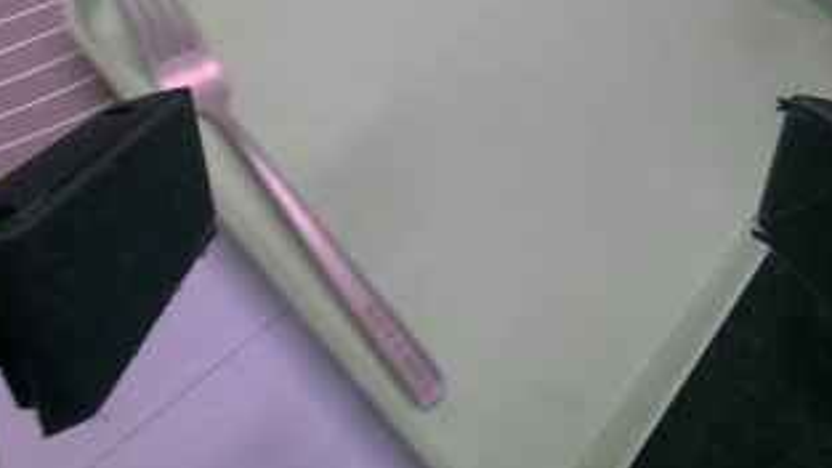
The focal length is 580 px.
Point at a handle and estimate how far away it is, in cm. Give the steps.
Pixel: (410, 362)
Edge pixels: (221, 113), (437, 400)
Span in the image = √((437 - 221)² + (400 - 113)²) = 359 px
Real span ≈ 12.9 cm
Depth = focal length × real span / span in the image = 580 × 12.9 / 359 = 20.8 cm
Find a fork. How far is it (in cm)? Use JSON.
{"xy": [182, 65], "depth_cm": 22.0}
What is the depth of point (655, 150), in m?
0.273
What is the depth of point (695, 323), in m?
0.231
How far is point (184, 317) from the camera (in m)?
0.182
